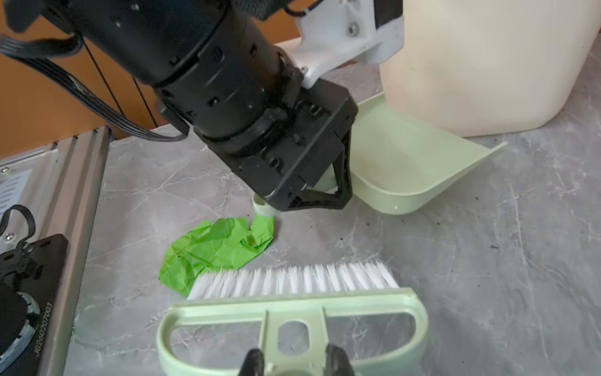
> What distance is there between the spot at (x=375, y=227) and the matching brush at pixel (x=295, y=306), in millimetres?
203
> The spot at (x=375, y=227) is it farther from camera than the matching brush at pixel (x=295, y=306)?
Yep
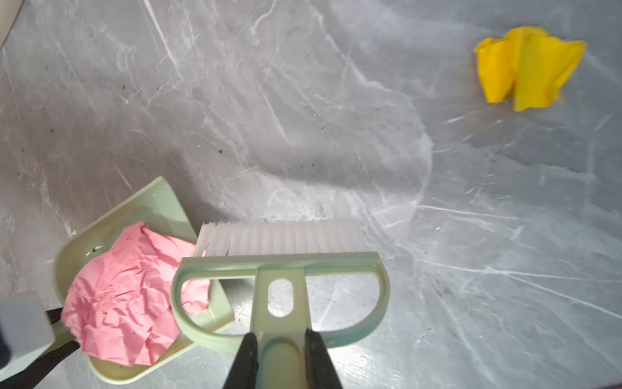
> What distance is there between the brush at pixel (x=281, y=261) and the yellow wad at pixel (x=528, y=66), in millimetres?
197
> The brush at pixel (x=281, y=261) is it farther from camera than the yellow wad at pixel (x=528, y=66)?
Nope
